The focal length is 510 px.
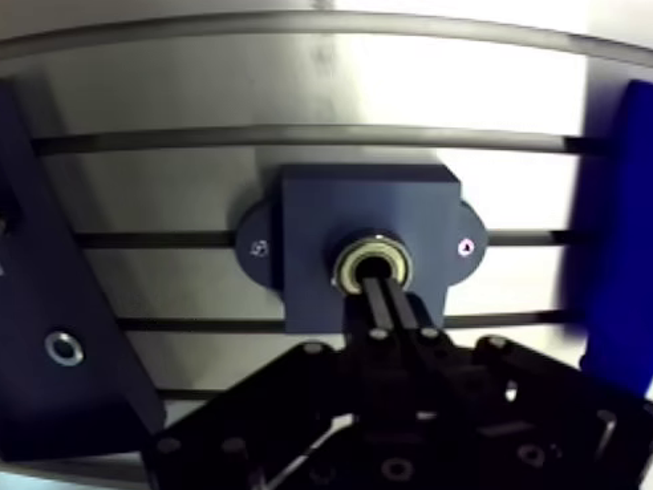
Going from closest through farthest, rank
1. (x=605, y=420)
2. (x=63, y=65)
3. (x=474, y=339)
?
(x=605, y=420) < (x=63, y=65) < (x=474, y=339)

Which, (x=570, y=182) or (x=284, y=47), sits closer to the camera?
(x=284, y=47)

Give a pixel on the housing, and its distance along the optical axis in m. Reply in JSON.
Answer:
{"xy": [315, 214], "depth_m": 0.209}

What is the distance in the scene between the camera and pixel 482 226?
0.234 meters

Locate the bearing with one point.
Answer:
[372,264]

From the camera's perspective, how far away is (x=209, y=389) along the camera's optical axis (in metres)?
0.279

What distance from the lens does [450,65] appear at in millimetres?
208

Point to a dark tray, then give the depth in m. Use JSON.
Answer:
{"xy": [9, 327], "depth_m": 0.247}

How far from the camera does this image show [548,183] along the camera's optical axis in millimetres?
235

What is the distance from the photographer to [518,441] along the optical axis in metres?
0.086

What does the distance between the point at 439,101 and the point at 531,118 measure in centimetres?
4.6

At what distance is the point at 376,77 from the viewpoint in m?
0.209

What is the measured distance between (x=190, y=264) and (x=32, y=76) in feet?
0.395

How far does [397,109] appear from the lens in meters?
0.216

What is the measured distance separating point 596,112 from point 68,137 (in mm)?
256

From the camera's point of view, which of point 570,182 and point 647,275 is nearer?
point 647,275

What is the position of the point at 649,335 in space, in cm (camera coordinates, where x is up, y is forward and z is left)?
(-4.2, 20.3, -15.3)

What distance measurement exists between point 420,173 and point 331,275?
0.192 feet

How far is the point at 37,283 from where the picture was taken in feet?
0.774

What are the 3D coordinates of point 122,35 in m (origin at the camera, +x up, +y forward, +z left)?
(0.093, 0.198, 0.088)
